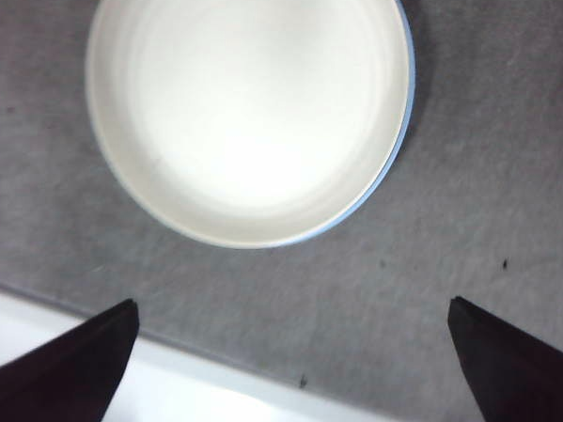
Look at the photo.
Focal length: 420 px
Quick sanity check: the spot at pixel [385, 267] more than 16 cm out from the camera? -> yes
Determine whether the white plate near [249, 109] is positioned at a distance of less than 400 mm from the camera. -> yes
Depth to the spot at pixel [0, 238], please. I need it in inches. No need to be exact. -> 15 in
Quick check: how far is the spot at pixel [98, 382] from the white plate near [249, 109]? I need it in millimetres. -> 218 mm
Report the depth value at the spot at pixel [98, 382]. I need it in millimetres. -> 104 mm
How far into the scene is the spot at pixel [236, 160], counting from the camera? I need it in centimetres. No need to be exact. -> 30 cm
